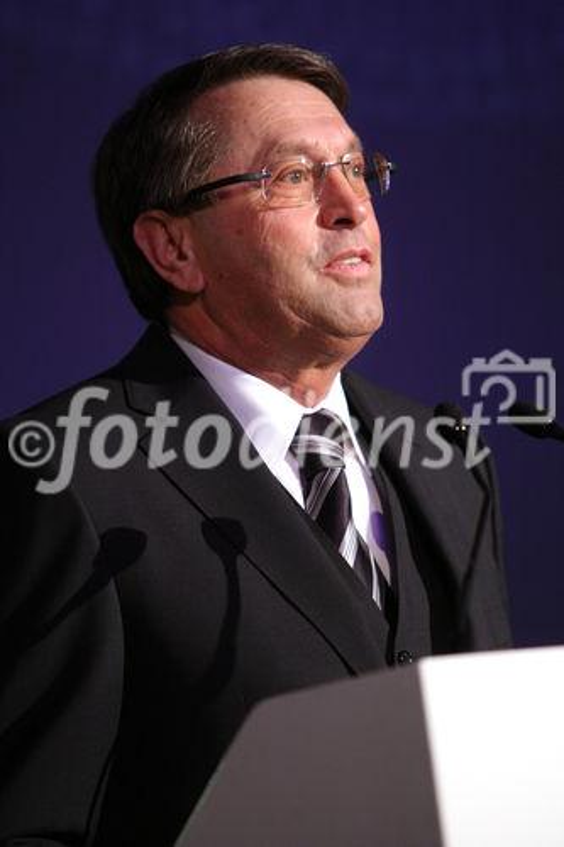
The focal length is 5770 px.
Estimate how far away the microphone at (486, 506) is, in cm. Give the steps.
Opposite edges: (446, 402), (470, 647)
Physical size across the view: about 16.2 cm
Size in the image = sqrt((470 - 446)^2 + (647 - 402)^2) = 246 px
Depth = focal length * physical size / size in the image = 5770 * 16.2 / 246 = 380.0 cm
